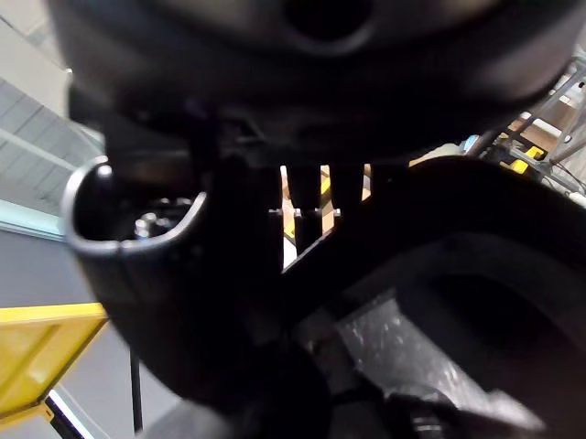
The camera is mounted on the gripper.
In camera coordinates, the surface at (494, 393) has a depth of 7 cm.
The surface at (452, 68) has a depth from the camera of 5 cm.
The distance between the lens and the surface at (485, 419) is 7 cm.
